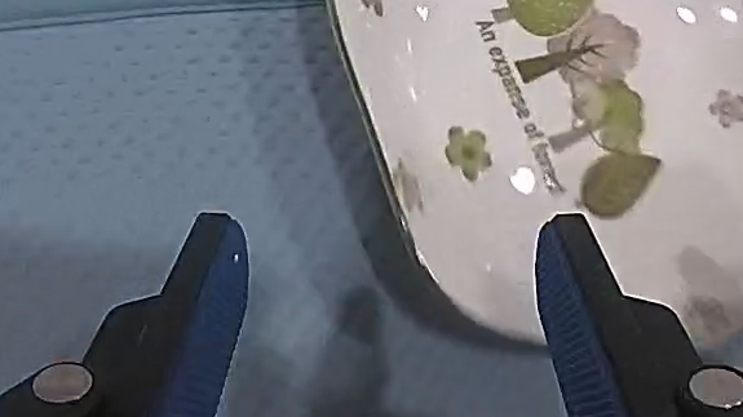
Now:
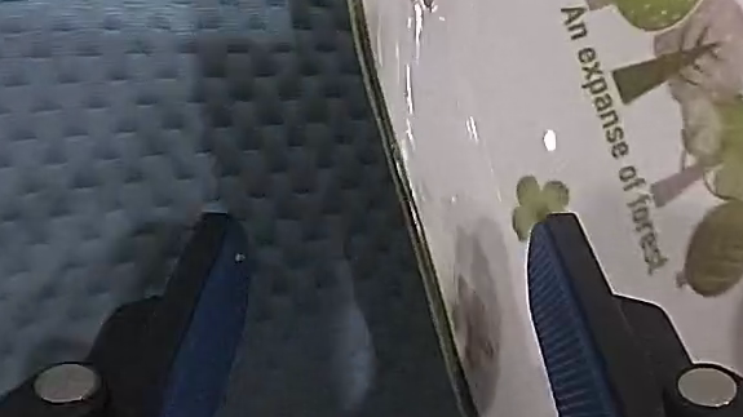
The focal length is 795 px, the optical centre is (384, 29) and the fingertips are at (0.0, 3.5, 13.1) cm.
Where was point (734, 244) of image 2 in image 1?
[622, 183]
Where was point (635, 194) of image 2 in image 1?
[536, 142]
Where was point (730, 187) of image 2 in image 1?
[616, 143]
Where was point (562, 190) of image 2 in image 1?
[482, 137]
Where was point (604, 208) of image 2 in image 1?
[514, 151]
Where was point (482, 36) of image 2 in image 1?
[419, 38]
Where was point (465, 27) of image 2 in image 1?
[406, 30]
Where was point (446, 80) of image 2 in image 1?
[393, 61]
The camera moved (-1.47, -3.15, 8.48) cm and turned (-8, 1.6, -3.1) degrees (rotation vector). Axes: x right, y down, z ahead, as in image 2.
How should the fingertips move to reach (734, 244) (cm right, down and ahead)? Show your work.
Same point in image 1: (622, 183)
Lens distortion: significant, but it mostly cancels in the depth
Corrected for the turn = (622, 183) rotated by (8, -1.6, 3.1) degrees = (588, 81)
Parallax in y = 81 - 244 = -163 px
Pixels from centre = 81 - 29 = 52 px
Depth = (focal length * move down - pixels from centre * move ahead) / parallax = (795 * (-3.15) - 52 * 8.48) / (-163) = (-2504.25 - 440.96) / (-163) = -2945.21 / (-163) = 18.1 cm
Right of the camera: about 8.8 cm
Down from the camera: about 5.4 cm
From the fingertips = (right, down, depth) - fingertips = (8.8, 5.4, 18.1) - (0.0, 3.5, 13.1) = (8.8, 1.9, 5.0) cm
Is that point where the fingertips would close? no
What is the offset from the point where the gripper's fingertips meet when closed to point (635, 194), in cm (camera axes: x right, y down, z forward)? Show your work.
Same point in image 1: (536, 142)
Lens distortion: significant, but it mostly cancels in the depth
Corrected for the turn = (536, 142) rotated by (8, -1.6, 3.1) degrees = (508, 37)
Parallax in y = 37 - 194 = -157 px
Pixels from centre = 37 - 29 = 8 px
Depth = (focal length * move down - pixels from centre * move ahead) / parallax = (795 * (-3.15) - 8 * 8.48) / (-157) = (-2504.25 - 67.84) / (-157) = -2572.09 / (-157) = 16.4 cm
Right of the camera: about 5.4 cm
Down from the camera: about 3.6 cm
From the fingertips = (right, down, depth) - fingertips = (5.4, 3.6, 16.4) - (0.0, 3.5, 13.1) = (5.4, 0.1, 3.3) cm
Is that point where the fingertips would close? no
